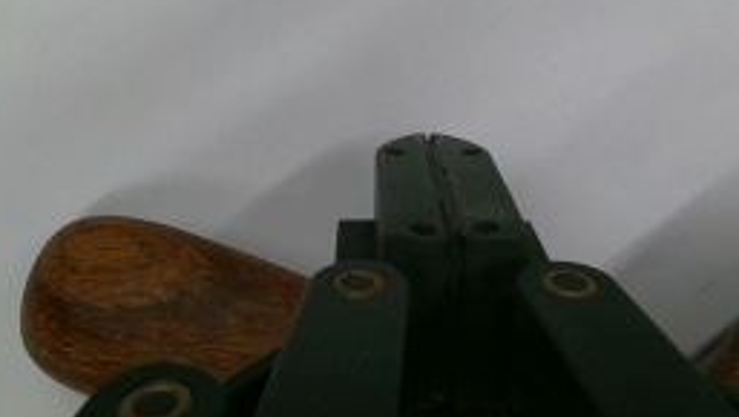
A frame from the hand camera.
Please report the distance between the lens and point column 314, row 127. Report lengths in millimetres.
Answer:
Roughly 121 millimetres
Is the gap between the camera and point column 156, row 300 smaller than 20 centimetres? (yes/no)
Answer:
Yes
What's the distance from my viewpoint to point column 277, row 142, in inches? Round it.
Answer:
Roughly 5 inches
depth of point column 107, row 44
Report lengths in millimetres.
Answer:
Roughly 124 millimetres
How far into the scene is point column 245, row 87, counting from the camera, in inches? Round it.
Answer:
Roughly 5 inches
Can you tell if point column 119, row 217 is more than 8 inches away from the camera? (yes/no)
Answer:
No
